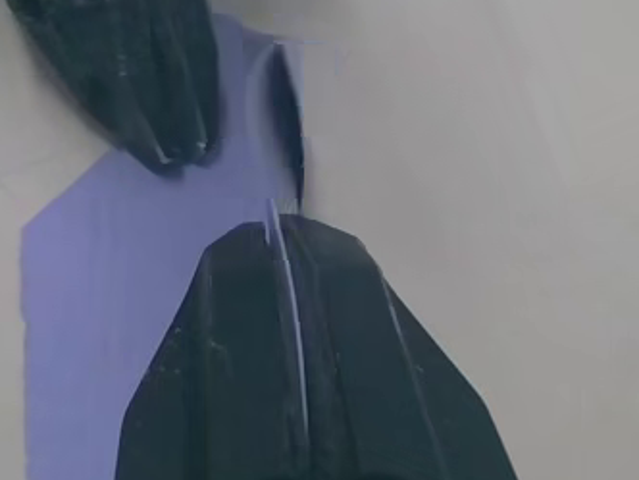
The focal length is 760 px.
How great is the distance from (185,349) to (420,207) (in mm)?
72

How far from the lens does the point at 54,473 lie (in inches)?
3.98

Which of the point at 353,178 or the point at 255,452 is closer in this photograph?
the point at 255,452

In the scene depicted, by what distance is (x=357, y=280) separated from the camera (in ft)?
0.261

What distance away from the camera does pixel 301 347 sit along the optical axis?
0.235ft

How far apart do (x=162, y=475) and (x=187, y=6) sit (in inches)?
3.28

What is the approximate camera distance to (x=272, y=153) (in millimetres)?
130

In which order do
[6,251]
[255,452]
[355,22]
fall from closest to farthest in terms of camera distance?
[255,452] < [6,251] < [355,22]

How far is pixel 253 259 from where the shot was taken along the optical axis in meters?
0.082

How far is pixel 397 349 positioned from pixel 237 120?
6.8 centimetres

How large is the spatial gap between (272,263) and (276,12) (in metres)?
0.090

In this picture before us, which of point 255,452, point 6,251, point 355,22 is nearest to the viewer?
point 255,452

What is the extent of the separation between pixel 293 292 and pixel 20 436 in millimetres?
52

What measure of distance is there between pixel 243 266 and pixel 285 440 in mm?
22

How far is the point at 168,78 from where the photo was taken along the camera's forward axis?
119mm

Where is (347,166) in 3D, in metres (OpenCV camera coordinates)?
(0.005, -0.013, 0.135)

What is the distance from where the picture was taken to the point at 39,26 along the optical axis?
0.117m

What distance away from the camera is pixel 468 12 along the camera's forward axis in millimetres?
172

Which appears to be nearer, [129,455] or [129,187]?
[129,455]

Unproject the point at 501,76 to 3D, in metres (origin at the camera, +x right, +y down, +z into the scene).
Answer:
(0.038, -0.035, 0.162)

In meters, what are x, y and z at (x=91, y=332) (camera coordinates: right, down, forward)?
(-0.033, 0.014, 0.109)

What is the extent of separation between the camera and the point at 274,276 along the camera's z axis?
7.9 cm
